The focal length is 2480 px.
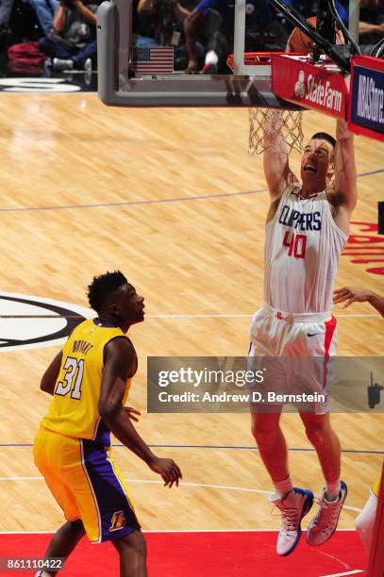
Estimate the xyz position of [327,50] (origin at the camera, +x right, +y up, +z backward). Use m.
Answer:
(0.59, 1.03, -10.71)

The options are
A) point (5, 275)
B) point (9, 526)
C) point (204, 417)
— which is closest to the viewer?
point (9, 526)

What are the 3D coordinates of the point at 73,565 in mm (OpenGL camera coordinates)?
(-632, -1471, -13173)

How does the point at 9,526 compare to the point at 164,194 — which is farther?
the point at 164,194

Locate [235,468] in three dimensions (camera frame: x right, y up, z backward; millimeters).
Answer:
(273, -1129, -15571)

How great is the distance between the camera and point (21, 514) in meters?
14.3

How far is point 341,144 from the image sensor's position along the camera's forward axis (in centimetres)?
1181

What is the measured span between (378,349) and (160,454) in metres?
3.59

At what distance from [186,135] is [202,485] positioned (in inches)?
584

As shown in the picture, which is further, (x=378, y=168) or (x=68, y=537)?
(x=378, y=168)

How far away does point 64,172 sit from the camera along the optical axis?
26872 millimetres

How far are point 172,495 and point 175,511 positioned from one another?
0.45 m

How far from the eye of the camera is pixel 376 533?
11119 mm

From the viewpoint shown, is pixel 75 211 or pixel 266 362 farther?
pixel 75 211

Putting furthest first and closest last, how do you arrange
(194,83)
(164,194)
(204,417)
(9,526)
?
1. (164,194)
2. (204,417)
3. (9,526)
4. (194,83)

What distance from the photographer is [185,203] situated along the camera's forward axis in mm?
25242

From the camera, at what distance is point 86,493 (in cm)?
1144

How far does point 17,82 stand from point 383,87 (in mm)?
25058

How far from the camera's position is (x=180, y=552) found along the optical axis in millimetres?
13564

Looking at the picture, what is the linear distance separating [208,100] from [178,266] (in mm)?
10590

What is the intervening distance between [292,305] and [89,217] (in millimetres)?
12101

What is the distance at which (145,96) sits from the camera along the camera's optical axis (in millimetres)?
11503

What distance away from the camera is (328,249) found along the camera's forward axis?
1224cm
